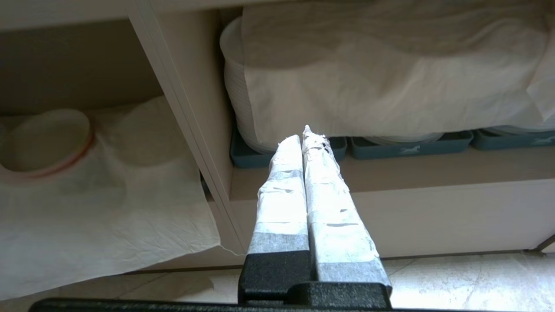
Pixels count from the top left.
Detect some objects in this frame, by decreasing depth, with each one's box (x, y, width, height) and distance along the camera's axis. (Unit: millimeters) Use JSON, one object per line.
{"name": "white bowl with red rim", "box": [0, 109, 94, 70], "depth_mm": 649}
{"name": "blue plastic tray", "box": [350, 131, 123, 28], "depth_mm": 606}
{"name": "blue plastic tray", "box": [230, 127, 117, 41], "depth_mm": 606}
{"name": "stack of white bowls", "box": [365, 133, 79, 12], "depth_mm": 596}
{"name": "blue plastic tray", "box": [471, 130, 84, 20], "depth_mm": 594}
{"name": "stack of white bowls", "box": [483, 114, 72, 22], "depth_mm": 575}
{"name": "stack of white bowls", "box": [219, 17, 58, 136], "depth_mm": 501}
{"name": "beige cloth", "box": [242, 0, 313, 146], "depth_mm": 470}

